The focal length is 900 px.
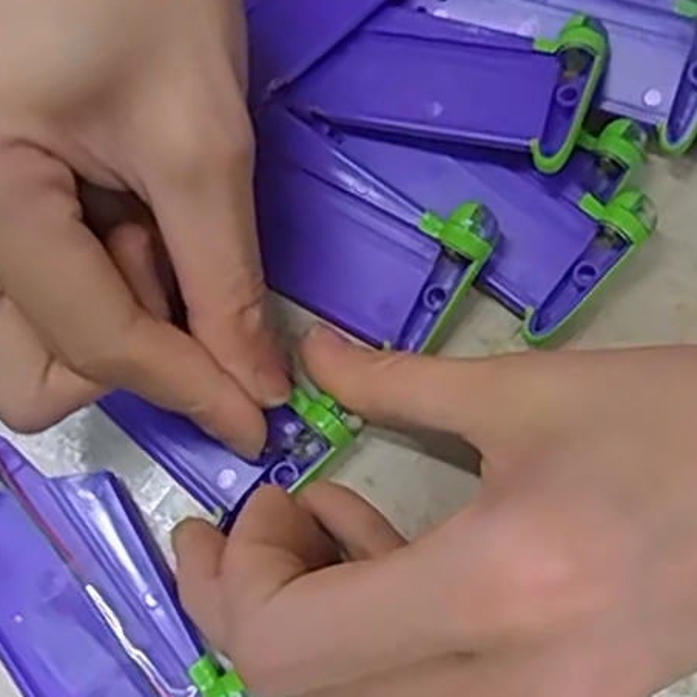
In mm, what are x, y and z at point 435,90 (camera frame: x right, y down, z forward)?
(23, -65, 228)

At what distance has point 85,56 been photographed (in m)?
0.165

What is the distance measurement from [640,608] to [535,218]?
0.350 feet

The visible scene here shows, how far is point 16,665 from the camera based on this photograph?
19.9 centimetres

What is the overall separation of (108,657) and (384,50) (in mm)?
161

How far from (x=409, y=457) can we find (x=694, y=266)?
8.7cm

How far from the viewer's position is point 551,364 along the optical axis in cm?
17.7

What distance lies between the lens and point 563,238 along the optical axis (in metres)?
0.216

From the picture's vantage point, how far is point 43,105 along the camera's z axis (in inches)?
6.38

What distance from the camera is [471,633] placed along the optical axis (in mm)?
140

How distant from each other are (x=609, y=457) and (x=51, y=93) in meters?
0.114

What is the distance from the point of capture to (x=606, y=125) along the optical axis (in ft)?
0.725

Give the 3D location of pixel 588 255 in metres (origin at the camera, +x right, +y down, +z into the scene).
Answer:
(0.059, -0.023, 0.214)

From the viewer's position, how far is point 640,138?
221 mm

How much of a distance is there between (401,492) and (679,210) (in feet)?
0.336

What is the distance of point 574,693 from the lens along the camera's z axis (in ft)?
0.463

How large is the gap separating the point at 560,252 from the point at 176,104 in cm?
9.6

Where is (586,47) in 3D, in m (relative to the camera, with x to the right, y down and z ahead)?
(0.059, -0.074, 0.216)
